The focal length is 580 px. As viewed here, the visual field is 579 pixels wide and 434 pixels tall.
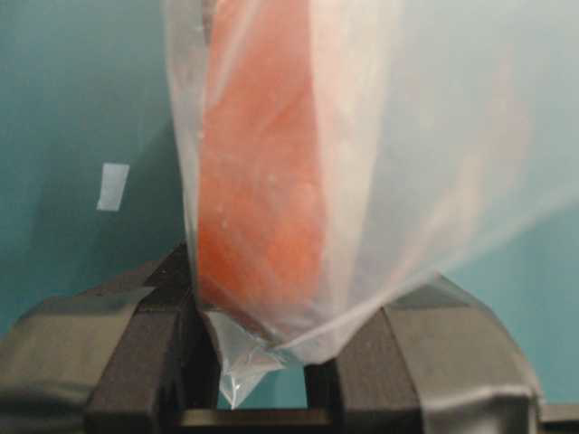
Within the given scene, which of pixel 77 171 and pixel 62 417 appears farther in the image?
pixel 77 171

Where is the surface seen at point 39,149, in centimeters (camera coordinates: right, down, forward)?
(-6.6, -1.8, 15.9)

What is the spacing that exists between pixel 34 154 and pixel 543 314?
14.6 cm

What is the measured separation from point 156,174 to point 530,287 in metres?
0.107

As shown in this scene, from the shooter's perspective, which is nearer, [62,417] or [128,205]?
[62,417]

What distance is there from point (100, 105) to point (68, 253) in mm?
43

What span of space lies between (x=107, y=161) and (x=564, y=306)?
132 mm

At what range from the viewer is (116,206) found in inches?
6.07

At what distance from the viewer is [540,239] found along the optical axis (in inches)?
6.51

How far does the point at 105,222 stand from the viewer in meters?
0.153

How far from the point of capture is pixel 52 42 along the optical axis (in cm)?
16.4

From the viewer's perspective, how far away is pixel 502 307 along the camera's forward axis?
156 millimetres

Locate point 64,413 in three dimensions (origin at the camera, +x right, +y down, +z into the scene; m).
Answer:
(-0.028, 0.026, 0.074)

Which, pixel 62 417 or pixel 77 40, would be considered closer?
pixel 62 417

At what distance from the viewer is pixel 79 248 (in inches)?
5.94

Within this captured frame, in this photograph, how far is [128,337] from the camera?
0.086m

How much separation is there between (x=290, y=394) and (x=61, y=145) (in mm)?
95

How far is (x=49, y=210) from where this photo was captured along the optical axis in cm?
15.4

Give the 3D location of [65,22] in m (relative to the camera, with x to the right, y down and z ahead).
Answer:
(-0.062, -0.055, 0.166)

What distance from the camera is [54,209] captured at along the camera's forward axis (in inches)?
6.05

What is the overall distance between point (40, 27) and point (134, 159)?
48 millimetres
